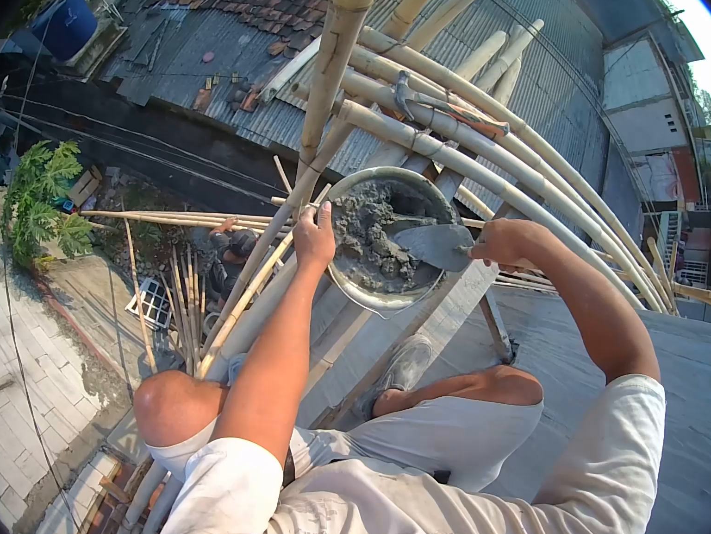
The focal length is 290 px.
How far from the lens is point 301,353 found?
13.80 inches

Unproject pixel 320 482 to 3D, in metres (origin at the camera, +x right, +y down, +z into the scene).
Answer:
(-0.046, 0.270, 0.282)

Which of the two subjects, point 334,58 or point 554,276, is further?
point 334,58

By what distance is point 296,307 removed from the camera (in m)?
0.375

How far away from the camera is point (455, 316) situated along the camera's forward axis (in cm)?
75.1

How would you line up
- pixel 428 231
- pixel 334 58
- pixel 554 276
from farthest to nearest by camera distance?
pixel 428 231 > pixel 334 58 > pixel 554 276

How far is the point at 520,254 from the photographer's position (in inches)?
13.03

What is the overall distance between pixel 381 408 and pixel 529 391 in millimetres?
376

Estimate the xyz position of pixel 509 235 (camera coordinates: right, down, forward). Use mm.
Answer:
(206, -44, 340)

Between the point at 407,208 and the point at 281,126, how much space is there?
11.549 feet

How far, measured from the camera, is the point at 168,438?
20.8 cm

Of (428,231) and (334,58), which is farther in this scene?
(428,231)

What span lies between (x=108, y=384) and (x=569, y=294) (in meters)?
3.677

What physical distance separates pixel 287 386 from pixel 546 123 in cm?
682.1

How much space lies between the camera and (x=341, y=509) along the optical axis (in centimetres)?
20.2

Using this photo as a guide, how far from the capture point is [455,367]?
1.074 meters

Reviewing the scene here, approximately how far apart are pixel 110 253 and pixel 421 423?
679.7 centimetres

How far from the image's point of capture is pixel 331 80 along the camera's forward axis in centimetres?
45.7

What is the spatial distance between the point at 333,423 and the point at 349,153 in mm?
3593

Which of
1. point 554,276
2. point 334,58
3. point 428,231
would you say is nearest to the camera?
point 554,276

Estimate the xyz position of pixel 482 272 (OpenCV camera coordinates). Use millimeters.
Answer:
(365, 15, 761)

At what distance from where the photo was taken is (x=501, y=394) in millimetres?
304
